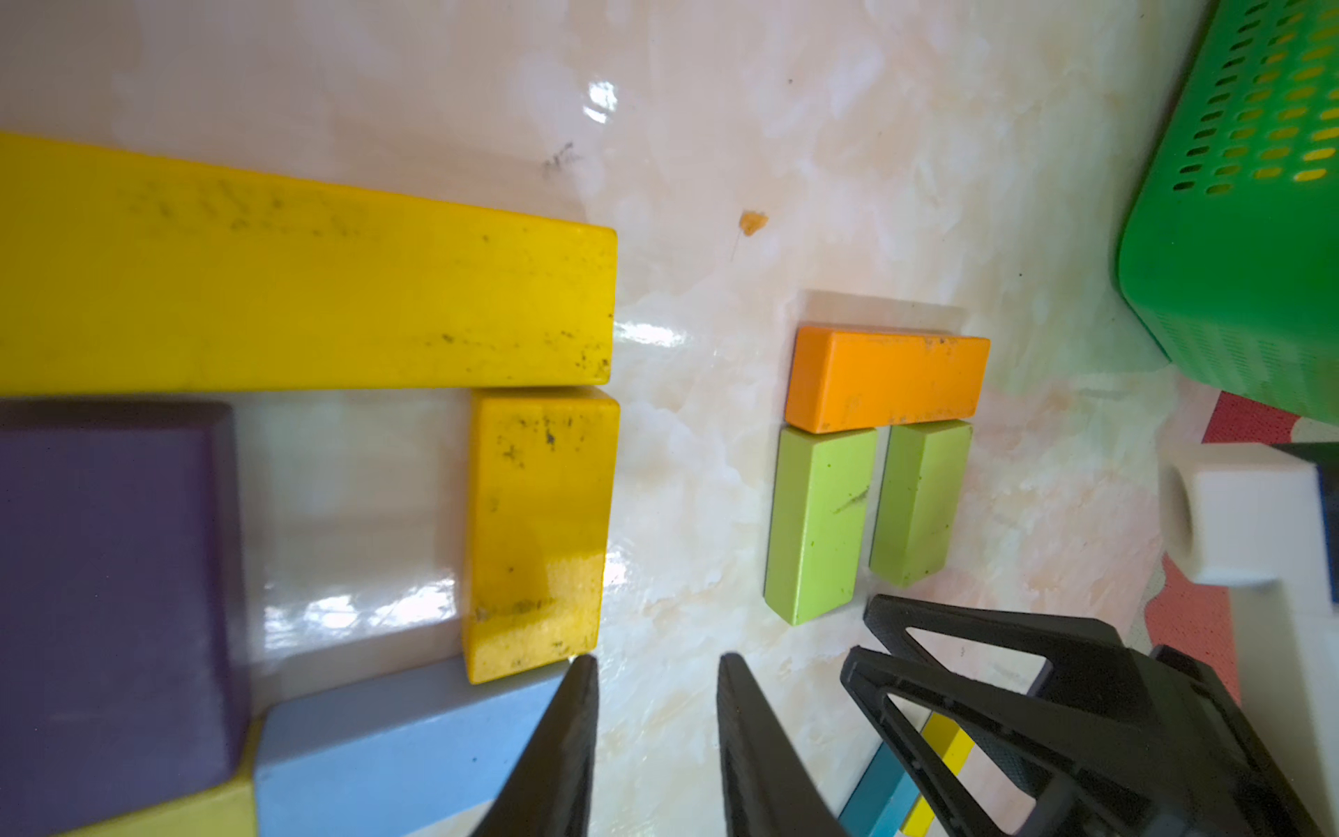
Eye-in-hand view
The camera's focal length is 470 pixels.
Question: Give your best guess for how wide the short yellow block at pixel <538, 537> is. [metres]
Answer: The width across the short yellow block at pixel <538, 537> works out to 0.030 m.

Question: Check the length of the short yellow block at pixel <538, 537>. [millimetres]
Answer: Measured along its longest side, the short yellow block at pixel <538, 537> is about 60 mm.

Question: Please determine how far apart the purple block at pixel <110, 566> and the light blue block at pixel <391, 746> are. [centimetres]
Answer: From the purple block at pixel <110, 566> to the light blue block at pixel <391, 746> it is 5.6 cm.

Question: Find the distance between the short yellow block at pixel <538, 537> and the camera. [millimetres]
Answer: The range from the camera to the short yellow block at pixel <538, 537> is 99 mm.

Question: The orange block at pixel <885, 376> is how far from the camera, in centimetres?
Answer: The orange block at pixel <885, 376> appears at a camera distance of 14.6 cm.

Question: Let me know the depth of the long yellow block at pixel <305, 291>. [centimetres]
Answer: Measured from the camera, the long yellow block at pixel <305, 291> is 7.0 cm away.

